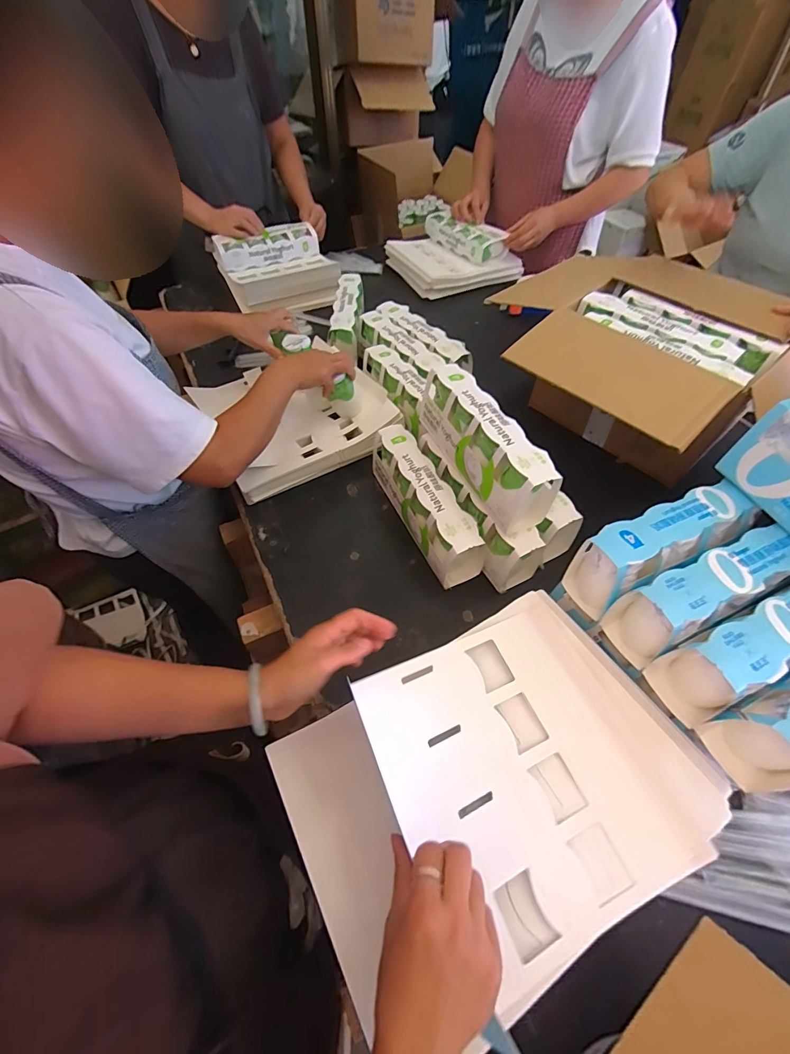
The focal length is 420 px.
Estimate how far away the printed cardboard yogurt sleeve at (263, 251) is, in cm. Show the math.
Opposite edges: (214, 259), (319, 241)
Actual size: about 30.0 cm
Size in pixels = sqrt((319 - 214)^2 + (259 - 241)^2) = 107 px
Depth = focal length * actual size / size in pixels = 420 * 30.0 / 107 = 117.8 cm
